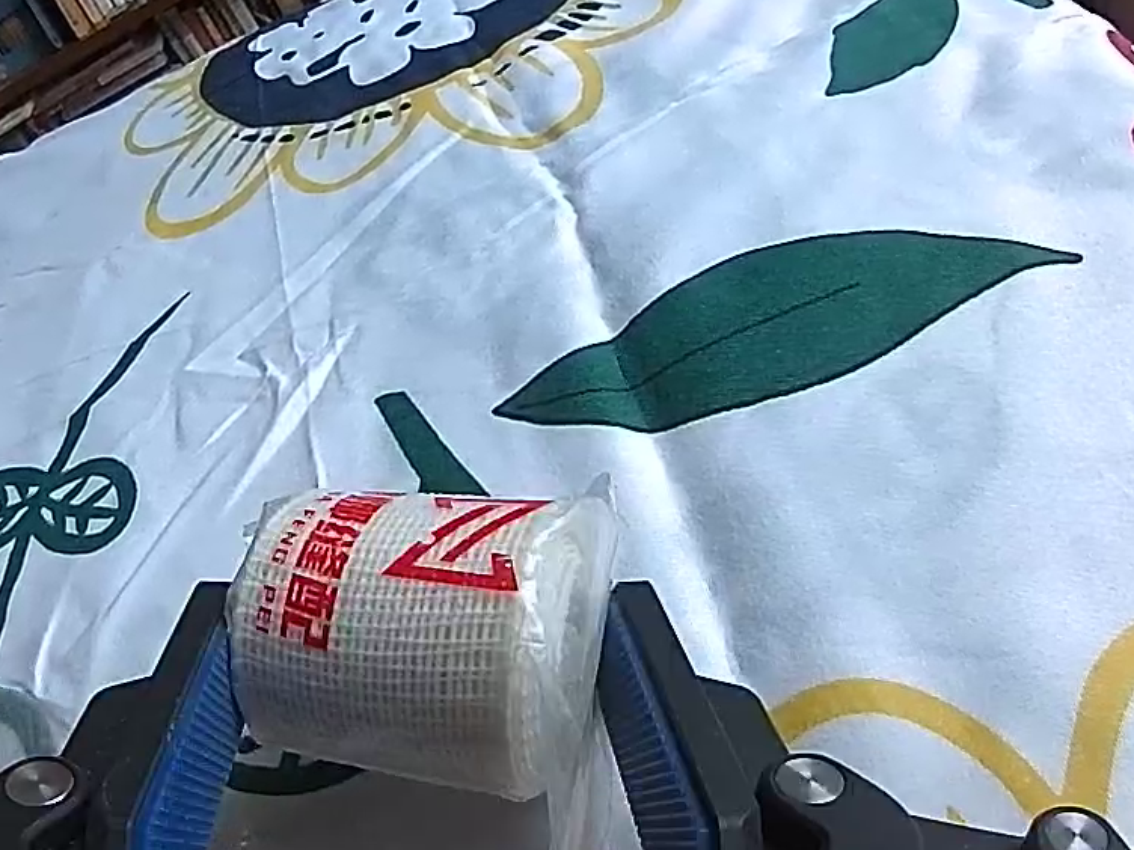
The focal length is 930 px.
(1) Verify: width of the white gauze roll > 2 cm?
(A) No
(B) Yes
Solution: B
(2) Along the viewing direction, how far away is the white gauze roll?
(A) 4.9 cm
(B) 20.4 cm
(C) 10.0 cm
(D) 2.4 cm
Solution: C
